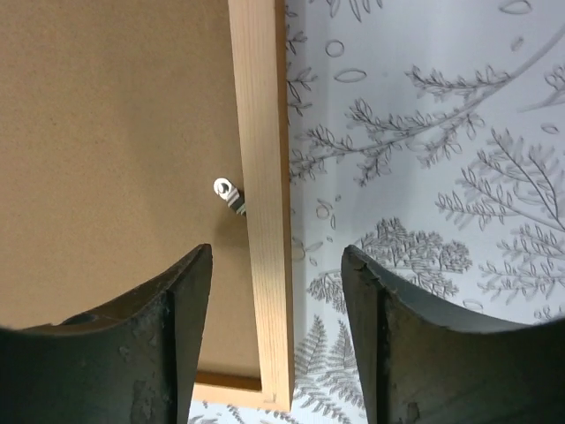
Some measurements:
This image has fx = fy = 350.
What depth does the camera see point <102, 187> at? It's 6.3 in away.
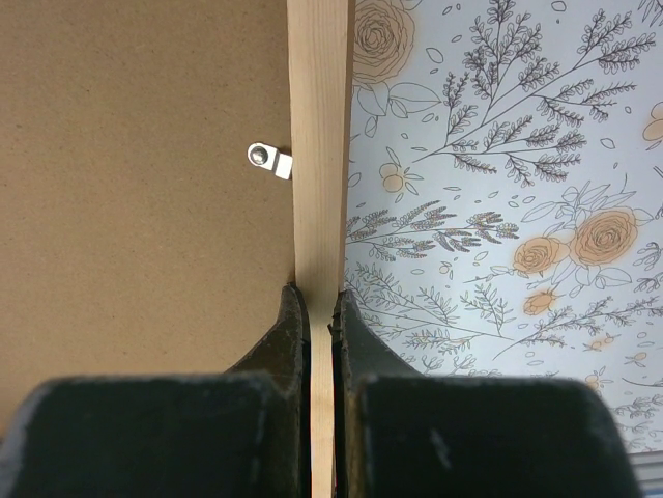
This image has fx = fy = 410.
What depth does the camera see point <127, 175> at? It's 6.9 in away.
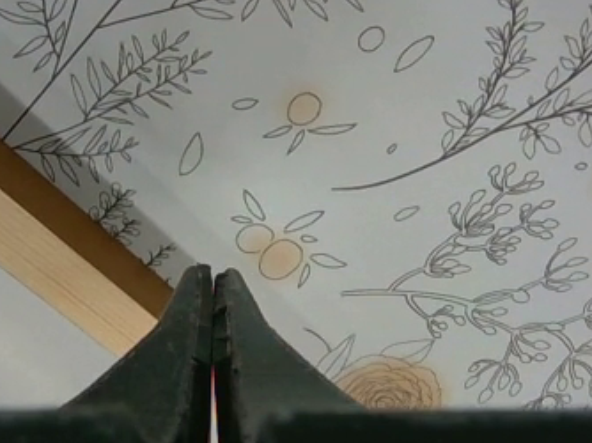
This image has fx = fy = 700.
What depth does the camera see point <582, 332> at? It's 8.7 in away.
